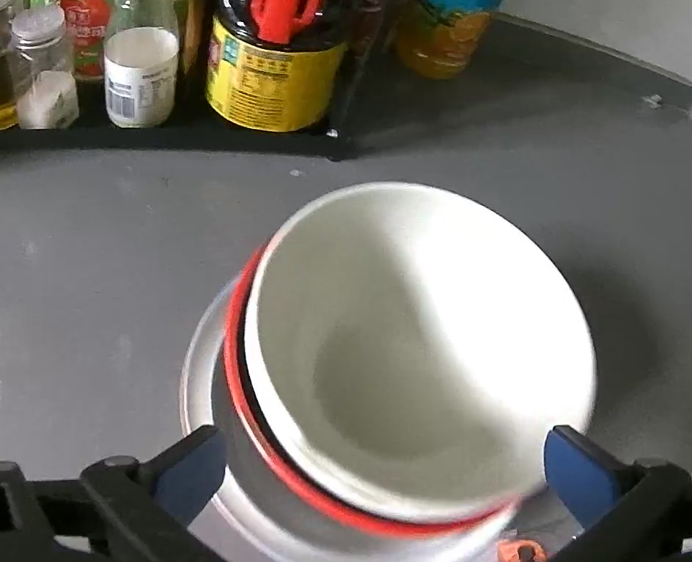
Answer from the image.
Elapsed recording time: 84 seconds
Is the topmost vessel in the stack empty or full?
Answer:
It is empty.
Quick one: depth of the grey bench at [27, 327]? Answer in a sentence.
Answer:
The distance from the camera to the grey bench at [27, 327] is 30.1 cm.
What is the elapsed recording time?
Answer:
The elapsed recording time is 84 seconds.
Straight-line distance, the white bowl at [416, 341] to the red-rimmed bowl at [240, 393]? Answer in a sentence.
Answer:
The 3D distance between the white bowl at [416, 341] and the red-rimmed bowl at [240, 393] comes to 11.2 cm.
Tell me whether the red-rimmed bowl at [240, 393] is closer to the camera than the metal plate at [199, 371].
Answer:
yes
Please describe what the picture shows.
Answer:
The picture shows a robotic gripper positioned over a stack of round vessels on a grey surface, with assorted bottles and jars in the background.
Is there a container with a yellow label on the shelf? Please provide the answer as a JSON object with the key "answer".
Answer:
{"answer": "yes"}
